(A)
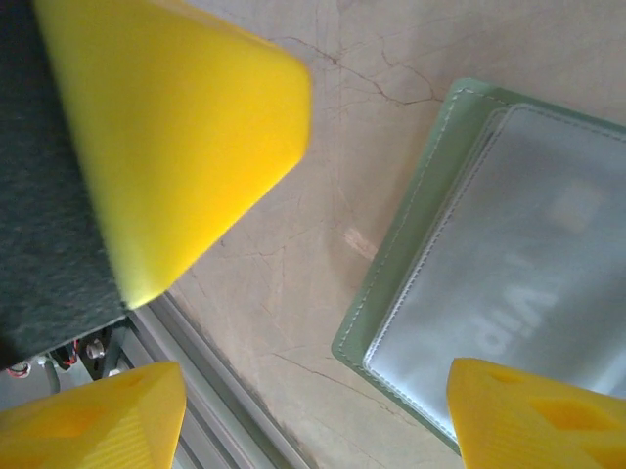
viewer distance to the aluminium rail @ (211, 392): 8.3 inches
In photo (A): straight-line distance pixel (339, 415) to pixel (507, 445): 4.0 inches
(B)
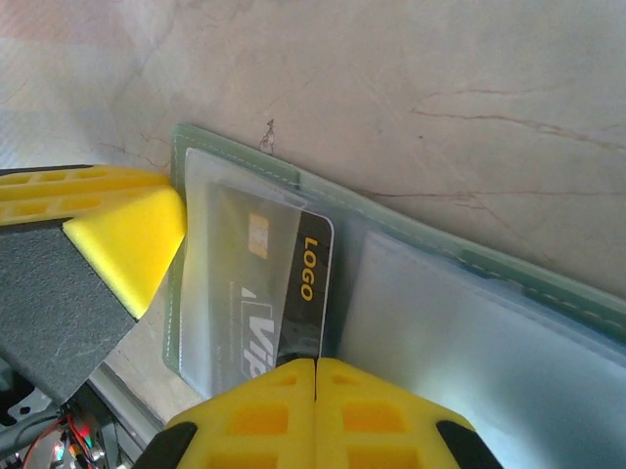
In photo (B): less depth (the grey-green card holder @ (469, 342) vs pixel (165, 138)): the grey-green card holder @ (469, 342)
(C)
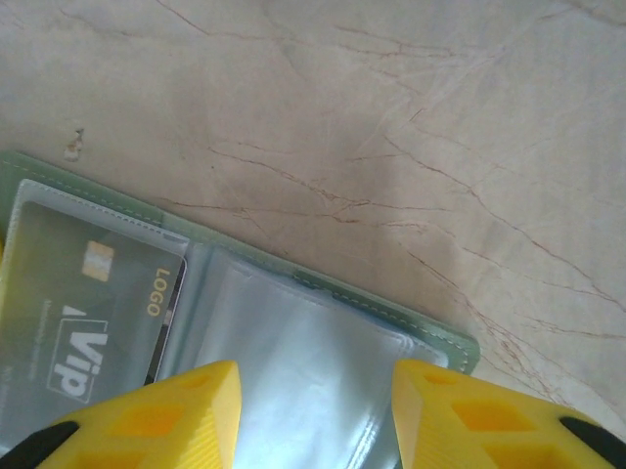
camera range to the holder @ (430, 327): 4.5 inches
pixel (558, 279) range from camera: 4.2 inches
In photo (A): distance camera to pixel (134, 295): 1.8 inches
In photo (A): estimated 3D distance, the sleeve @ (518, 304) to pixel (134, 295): 3.9 inches
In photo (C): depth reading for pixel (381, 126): 4.2 inches
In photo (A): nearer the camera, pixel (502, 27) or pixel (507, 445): pixel (507, 445)
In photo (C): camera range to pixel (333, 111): 4.2 inches
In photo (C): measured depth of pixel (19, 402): 5.0 inches
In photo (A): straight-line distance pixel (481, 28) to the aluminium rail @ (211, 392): 8.1 inches
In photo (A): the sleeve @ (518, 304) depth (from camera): 4.1 inches
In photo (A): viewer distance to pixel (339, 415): 6.2 inches
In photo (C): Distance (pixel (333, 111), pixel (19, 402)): 5.5 inches
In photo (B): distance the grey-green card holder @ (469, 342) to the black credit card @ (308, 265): 1.5 inches
